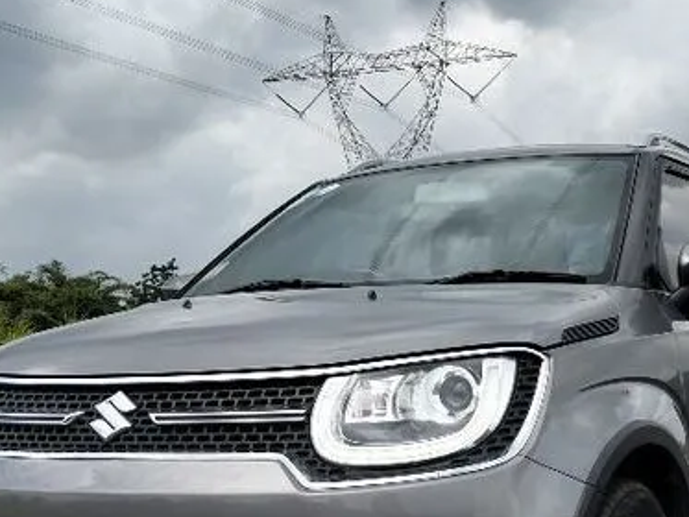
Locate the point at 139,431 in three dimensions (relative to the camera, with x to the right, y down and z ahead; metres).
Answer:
(-0.46, 0.39, 2.99)

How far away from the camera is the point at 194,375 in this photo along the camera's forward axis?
9.68ft

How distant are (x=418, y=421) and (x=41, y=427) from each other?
37.5 inches

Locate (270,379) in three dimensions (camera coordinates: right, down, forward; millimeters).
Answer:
(-162, 271, 2895)

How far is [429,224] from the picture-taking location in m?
4.12

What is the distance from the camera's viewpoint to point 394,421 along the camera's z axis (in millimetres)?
2815

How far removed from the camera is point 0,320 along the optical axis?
2157 cm

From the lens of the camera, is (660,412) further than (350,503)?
Yes

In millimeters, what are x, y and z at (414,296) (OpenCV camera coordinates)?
(186, 100, 3394)

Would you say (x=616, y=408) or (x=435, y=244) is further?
(x=435, y=244)

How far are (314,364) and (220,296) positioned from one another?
3.71ft

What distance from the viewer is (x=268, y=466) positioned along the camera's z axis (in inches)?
110

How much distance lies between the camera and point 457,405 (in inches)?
112

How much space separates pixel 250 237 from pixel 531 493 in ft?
6.97

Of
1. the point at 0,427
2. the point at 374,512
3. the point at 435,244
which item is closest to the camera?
the point at 374,512

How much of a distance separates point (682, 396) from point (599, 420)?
631 millimetres

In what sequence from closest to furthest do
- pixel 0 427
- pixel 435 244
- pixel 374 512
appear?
pixel 374 512 < pixel 0 427 < pixel 435 244

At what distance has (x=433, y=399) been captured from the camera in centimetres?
284

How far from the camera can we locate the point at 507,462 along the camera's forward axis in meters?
2.77

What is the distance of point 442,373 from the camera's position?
2872mm

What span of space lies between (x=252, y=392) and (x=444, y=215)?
1.41 meters

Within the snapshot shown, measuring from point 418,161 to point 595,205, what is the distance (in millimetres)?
893

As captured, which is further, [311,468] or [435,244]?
[435,244]
